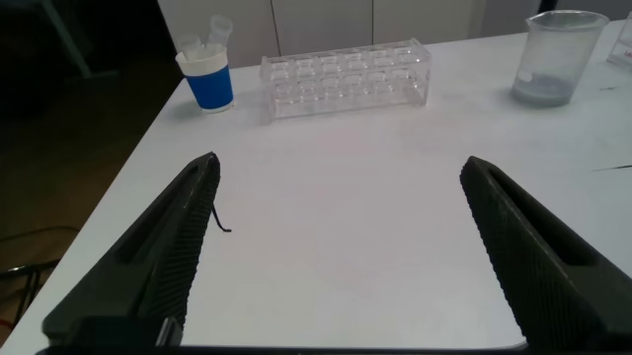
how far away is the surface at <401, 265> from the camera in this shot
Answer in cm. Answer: It's 27.7 cm away.
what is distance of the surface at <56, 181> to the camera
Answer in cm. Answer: Roughly 178.3 cm.
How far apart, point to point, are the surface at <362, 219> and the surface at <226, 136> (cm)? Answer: Approximately 25.0 cm.
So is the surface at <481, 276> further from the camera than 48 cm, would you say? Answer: No
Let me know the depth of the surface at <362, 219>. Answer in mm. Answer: 321 mm from the camera.
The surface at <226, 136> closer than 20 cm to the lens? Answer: No
